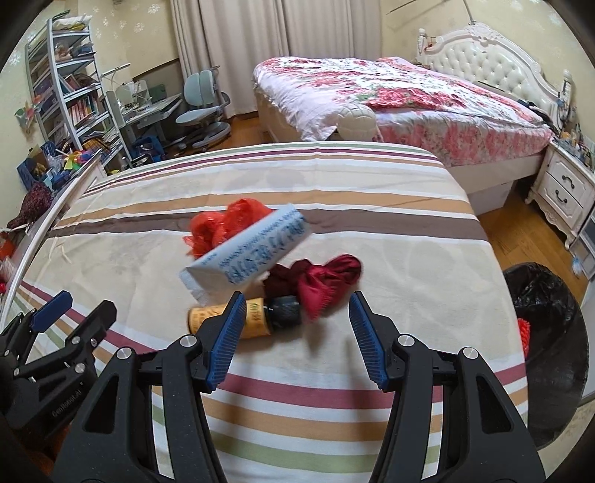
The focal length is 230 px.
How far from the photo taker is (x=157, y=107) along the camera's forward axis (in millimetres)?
1476

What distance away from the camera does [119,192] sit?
0.315 meters

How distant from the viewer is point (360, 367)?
0.380ft

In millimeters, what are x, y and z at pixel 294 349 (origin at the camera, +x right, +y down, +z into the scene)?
(-3, 67, 129)

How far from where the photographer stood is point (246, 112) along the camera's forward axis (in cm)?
239.7

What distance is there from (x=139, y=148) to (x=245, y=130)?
109.7cm

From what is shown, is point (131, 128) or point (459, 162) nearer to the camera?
point (459, 162)

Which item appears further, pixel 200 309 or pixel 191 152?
pixel 191 152

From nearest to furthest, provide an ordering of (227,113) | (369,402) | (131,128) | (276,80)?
(369,402), (276,80), (131,128), (227,113)

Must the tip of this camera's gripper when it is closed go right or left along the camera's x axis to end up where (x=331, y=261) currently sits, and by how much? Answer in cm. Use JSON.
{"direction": "right", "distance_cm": 2.0}

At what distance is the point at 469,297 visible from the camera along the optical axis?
5.30 inches

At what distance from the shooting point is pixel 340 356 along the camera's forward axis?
0.123 m

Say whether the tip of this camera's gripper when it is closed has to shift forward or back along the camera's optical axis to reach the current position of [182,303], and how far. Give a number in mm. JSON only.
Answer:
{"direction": "forward", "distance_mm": 28}

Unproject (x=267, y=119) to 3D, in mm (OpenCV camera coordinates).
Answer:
(-254, -994, 1688)

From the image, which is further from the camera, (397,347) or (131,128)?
(131,128)

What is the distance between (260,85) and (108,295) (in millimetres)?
1403

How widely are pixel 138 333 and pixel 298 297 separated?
5.28 inches

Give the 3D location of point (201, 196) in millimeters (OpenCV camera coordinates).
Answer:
(-116, -52, 255)

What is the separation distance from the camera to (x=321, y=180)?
0.249 m

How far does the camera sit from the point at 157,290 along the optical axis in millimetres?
167

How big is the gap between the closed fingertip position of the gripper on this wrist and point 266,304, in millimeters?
20

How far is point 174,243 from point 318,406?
0.191 m

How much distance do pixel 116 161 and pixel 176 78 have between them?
4.333 feet

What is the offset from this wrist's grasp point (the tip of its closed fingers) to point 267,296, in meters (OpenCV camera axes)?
(-0.021, -0.001, 0.012)

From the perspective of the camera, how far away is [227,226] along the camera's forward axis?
15.9 cm

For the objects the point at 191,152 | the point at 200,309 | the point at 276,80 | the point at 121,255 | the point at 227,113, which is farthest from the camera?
the point at 227,113

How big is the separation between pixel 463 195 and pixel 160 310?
1.092 ft
